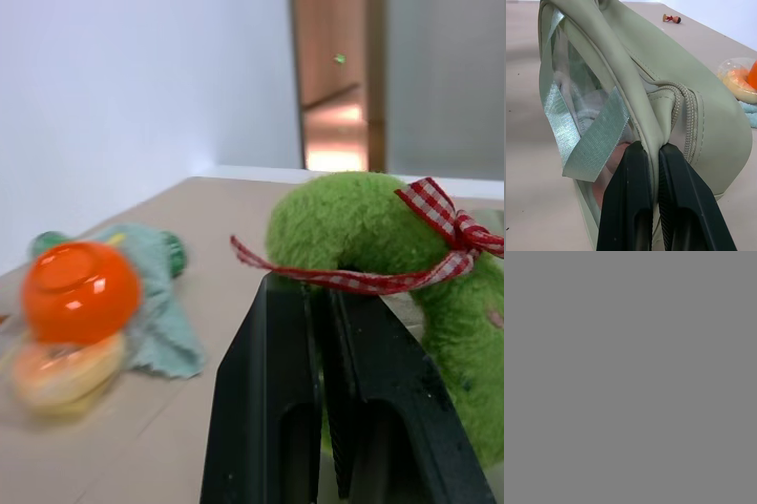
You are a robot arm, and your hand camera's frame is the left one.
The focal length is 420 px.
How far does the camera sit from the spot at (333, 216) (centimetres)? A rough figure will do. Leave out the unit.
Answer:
8
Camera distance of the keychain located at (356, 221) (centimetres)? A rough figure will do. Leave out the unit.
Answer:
8
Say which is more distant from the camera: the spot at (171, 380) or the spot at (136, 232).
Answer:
spot at (136, 232)
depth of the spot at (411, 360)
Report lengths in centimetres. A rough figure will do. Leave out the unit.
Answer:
6
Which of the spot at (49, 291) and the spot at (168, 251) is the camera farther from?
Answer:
spot at (168, 251)
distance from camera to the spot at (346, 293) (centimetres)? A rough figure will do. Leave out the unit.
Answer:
8
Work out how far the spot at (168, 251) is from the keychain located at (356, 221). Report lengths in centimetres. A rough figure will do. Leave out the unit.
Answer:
40
